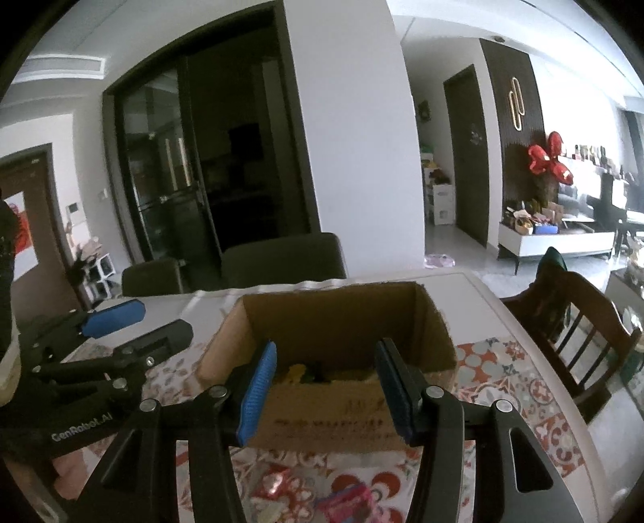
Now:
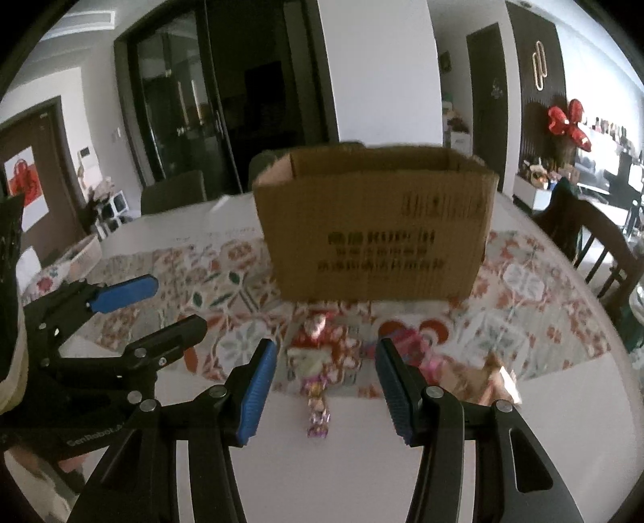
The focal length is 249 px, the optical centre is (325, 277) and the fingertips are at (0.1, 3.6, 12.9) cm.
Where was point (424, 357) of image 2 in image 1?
[370, 513]
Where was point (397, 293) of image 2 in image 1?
[353, 448]
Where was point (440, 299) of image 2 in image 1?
[397, 450]
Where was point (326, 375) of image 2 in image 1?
[284, 521]
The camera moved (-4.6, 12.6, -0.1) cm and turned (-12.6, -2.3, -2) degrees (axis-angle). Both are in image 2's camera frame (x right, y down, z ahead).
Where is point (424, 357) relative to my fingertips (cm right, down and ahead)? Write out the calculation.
Same point in image 1: (370, 513)
Lens distortion: too large to triangulate
Depth ~ 20.1 cm
Right of the camera ~ 8.8 cm
Down from the camera ~ 7.1 cm
From the fingertips = (right, down, depth) - fingertips = (8.8, 7.1, 20.1) - (0.1, 3.6, 12.9) = (8.7, 3.5, 7.2) cm
Between the fingers? no
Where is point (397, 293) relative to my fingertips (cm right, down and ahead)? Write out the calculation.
Same point in image 1: (353, 448)
Lens distortion: too large to triangulate
Depth ~ 27.1 cm
Right of the camera ~ 8.0 cm
Down from the camera ~ 1.8 cm
From the fingertips = (right, down, depth) - fingertips = (8.0, 1.8, 27.1) - (0.1, 3.6, 12.9) = (7.9, -1.8, 14.2) cm
Between the fingers? no
